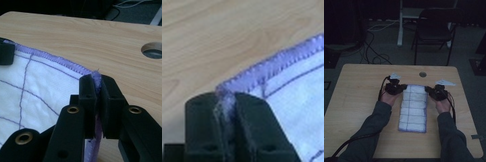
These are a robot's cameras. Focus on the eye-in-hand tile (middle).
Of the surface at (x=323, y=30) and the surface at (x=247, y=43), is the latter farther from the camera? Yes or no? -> No.
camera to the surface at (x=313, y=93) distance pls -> Around 5 inches.
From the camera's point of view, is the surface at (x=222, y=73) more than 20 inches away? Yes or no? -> No.
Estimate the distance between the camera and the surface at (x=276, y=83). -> Around 5 inches.
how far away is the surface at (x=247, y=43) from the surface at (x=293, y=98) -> Around 7 inches.
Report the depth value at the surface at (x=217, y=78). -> Around 10 inches.
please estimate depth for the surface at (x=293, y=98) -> Around 5 inches.
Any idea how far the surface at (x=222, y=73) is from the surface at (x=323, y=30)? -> Around 5 inches.
